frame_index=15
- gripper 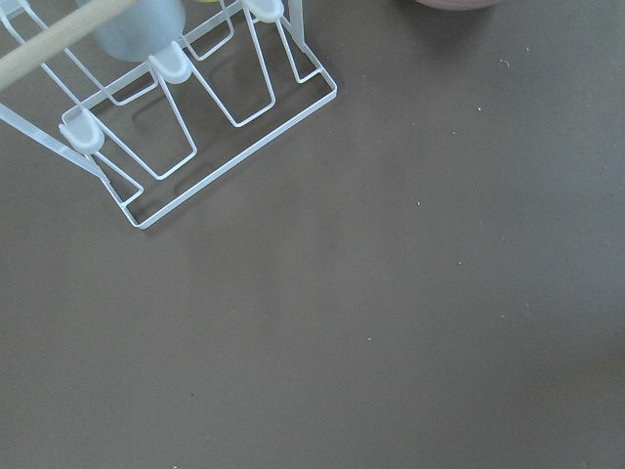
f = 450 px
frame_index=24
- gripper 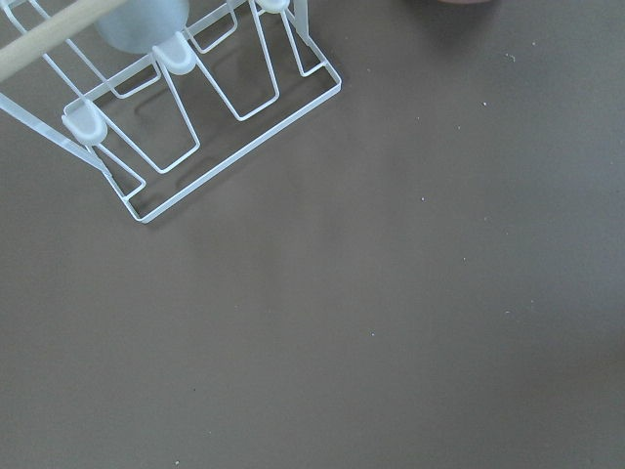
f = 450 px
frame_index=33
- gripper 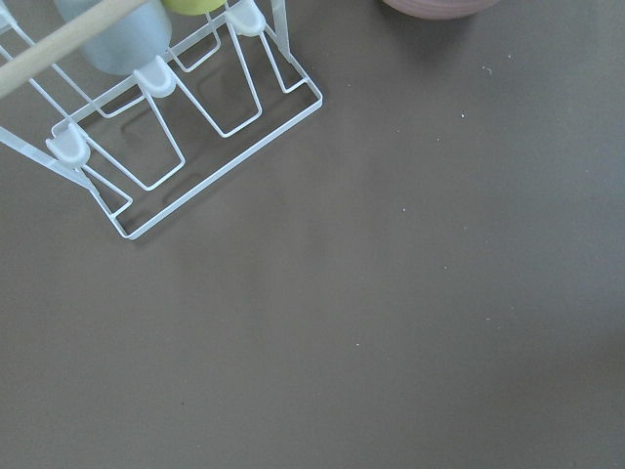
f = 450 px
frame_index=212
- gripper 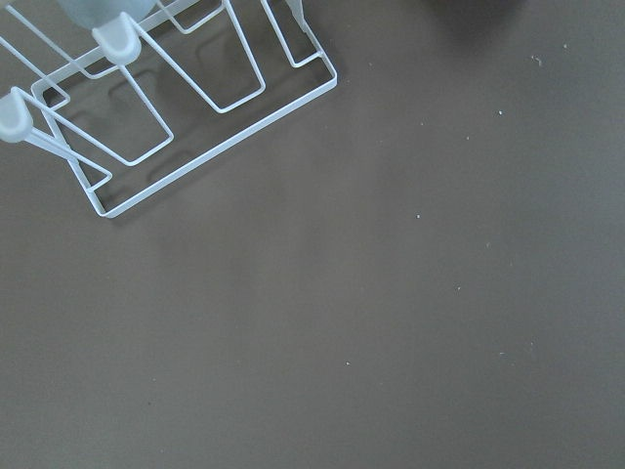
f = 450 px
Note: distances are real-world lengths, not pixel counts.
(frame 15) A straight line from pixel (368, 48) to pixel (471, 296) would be 256 mm long.
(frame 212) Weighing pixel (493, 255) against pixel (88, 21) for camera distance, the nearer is pixel (88, 21).
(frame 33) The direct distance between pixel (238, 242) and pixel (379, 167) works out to 152 mm.
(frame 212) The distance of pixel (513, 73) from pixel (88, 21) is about 326 mm.
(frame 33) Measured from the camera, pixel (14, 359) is 408 mm away.
